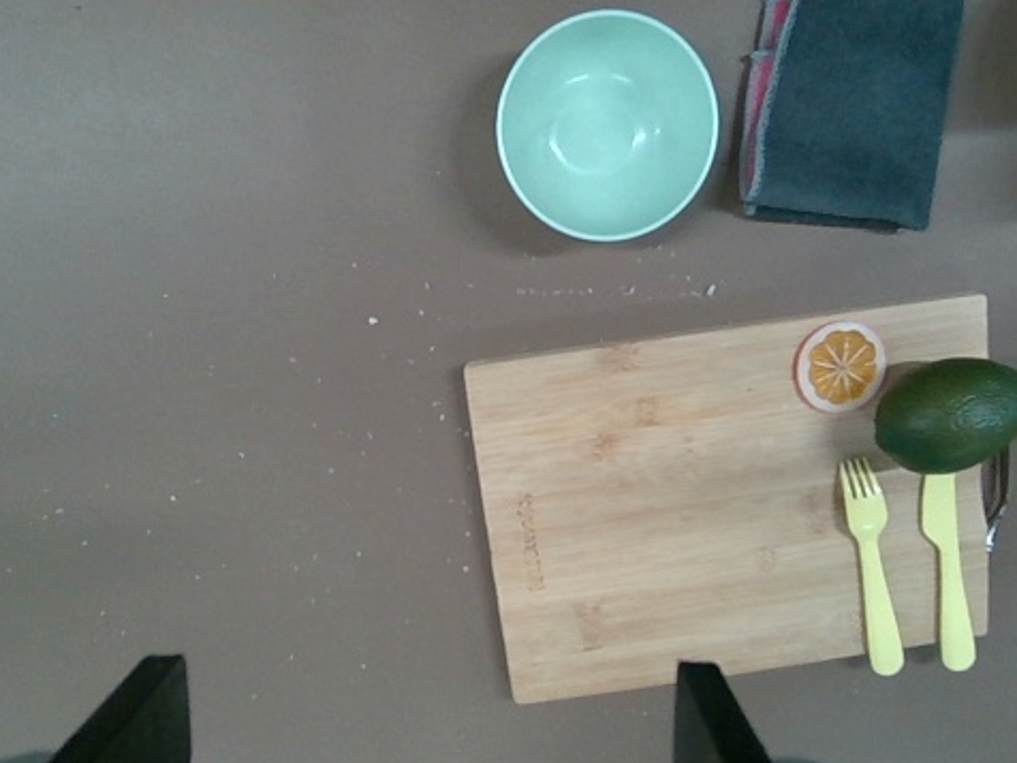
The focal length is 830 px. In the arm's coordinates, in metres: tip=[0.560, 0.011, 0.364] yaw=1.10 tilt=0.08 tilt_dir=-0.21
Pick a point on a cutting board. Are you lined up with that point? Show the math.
Cutting board: pixel (663, 494)
Where the gripper would land: (460, 365)
Error right in the image ~ 0.128 m
Error up in the image ~ -0.084 m
Image right, in the arm's axes = (cos(yaw), sin(yaw)) = (cos(1.10), sin(1.10)) = (0.454, 0.891)
Image up, in the arm's axes = (-sin(yaw), cos(yaw)) = (-0.891, 0.454)
Move = error right * image right + error up * image up = 0.128 * (0.454, 0.891) + (-0.084) * (-0.891, 0.454) = (0.133, 0.076) m
New position = tip + move = (0.560, 0.011) + (0.133, 0.076) = (0.693, 0.087) m
Distance to move = sqrt(0.133**2 + 0.076**2) = 0.153 m
Lined up (within 0.02 m)? 0.153 >= 0.02, so no
